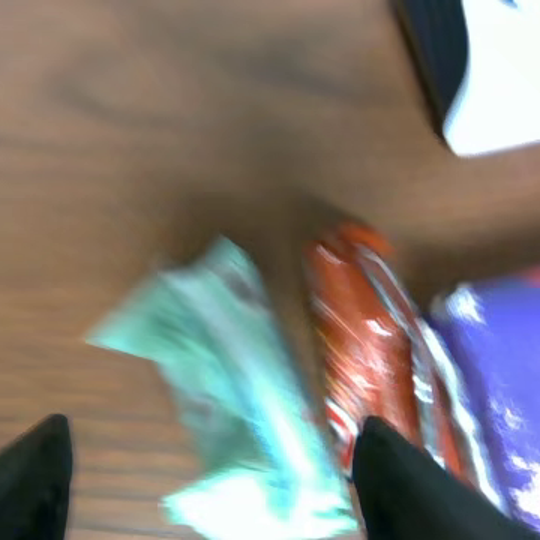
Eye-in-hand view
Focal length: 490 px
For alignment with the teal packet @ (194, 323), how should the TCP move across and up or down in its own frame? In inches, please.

0.2 left, 0.8 down

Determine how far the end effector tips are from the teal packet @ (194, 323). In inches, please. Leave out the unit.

3.2

